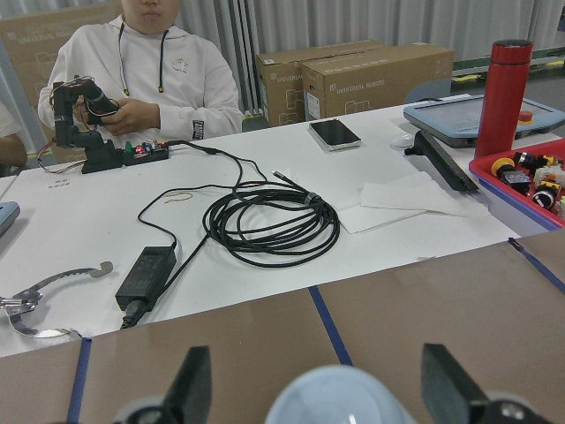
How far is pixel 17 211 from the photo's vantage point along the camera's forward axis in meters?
0.768

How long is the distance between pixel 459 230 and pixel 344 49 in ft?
8.518

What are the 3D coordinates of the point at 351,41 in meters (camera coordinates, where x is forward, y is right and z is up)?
(3.193, 0.524, 1.329)

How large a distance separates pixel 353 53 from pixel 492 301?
2.683m

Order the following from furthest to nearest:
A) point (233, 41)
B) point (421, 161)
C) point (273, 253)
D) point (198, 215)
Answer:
point (233, 41) > point (421, 161) > point (198, 215) > point (273, 253)

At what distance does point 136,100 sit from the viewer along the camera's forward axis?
1152 millimetres

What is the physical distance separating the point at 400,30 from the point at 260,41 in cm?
112.6

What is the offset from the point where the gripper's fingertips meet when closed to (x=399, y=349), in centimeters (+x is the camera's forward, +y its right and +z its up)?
(21.2, 9.2, -6.7)

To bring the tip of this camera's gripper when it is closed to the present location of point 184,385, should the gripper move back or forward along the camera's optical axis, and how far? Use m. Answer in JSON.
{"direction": "back", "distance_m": 0.039}

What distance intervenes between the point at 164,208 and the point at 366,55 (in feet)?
7.637

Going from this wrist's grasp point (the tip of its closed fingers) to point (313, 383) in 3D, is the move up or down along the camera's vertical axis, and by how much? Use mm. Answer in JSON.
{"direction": "down", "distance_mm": 88}

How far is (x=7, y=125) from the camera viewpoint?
1258mm

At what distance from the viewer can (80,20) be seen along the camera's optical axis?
2.358 metres

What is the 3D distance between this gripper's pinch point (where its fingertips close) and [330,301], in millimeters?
272

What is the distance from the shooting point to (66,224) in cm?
75.2

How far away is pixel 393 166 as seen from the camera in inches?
32.32

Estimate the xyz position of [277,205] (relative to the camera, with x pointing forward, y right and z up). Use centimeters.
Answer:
(71.6, -1.2, 1.2)

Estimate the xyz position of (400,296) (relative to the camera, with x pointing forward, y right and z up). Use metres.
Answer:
(0.425, 0.120, -0.087)

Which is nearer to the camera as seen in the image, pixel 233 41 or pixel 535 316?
pixel 535 316

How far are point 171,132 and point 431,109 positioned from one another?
709 millimetres

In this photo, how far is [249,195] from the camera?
75.5 cm

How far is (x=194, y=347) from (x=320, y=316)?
27.9cm

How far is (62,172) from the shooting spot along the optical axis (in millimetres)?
950

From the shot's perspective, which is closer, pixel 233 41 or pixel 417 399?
pixel 417 399

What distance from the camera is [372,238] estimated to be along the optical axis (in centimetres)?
63.5

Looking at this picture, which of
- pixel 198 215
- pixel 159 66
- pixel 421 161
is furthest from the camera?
pixel 159 66

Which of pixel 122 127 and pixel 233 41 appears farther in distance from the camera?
pixel 233 41
